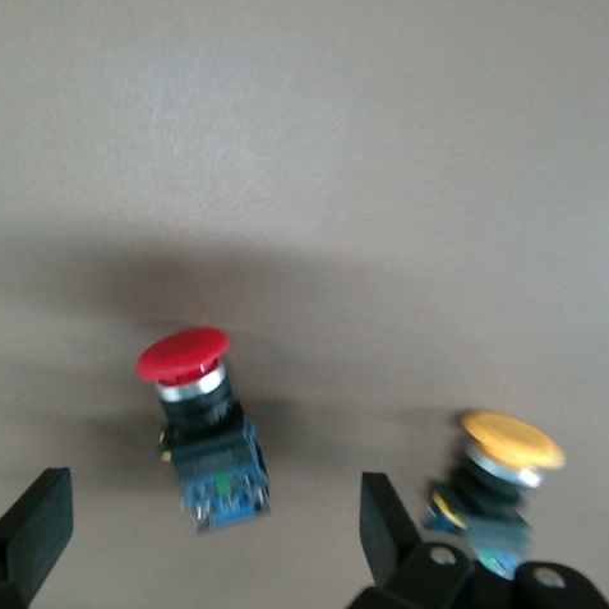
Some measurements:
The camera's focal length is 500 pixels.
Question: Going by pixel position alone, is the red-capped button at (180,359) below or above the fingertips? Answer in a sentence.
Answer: The red-capped button at (180,359) appears above the fingertips in the 2D image.

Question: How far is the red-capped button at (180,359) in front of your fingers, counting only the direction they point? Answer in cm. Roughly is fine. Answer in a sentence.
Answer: Looking down the gripper's axis, the fingertips are behind the red-capped button at (180,359) by 4 centimeters.

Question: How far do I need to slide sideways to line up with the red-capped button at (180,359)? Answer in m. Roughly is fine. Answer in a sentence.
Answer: I need to move sideways to line up with the red-capped button at (180,359), and the move is 0.02 meters left.

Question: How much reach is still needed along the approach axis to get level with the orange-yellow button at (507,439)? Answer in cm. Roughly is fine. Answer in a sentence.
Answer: To be level with the orange-yellow button at (507,439), the gripper must still advance 5 centimeters.

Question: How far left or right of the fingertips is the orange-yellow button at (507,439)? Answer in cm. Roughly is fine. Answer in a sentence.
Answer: In the left-right direction, the orange-yellow button at (507,439) is displaced from the claw by 13 centimeters right.

